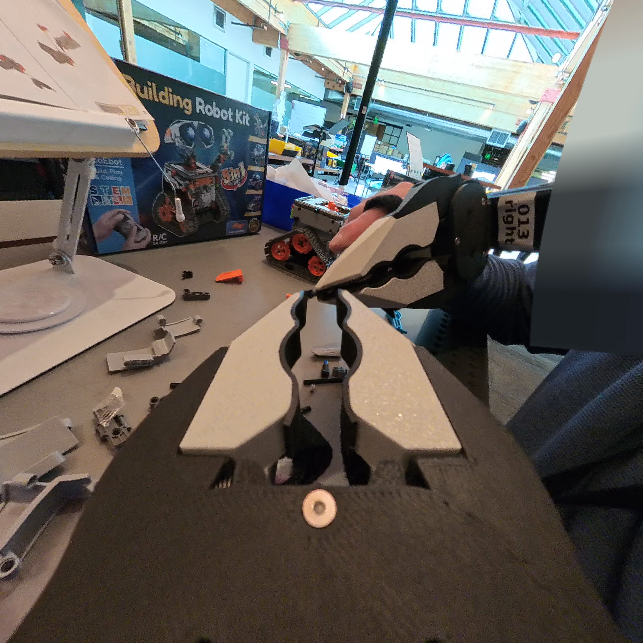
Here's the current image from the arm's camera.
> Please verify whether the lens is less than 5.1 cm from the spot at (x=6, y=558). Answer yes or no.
no
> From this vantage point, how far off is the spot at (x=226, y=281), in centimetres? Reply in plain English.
Measured from the camera, the spot at (x=226, y=281) is 41.1 cm away.
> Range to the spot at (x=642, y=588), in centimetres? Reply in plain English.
From where the picture was taken, the spot at (x=642, y=588) is about 13.3 cm away.
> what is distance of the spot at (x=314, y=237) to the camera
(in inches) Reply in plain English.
The camera sees the spot at (x=314, y=237) at a depth of 18.5 in.
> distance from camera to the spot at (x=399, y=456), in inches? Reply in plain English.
The spot at (x=399, y=456) sits 2.4 in from the camera.
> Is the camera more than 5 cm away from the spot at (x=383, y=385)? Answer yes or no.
yes
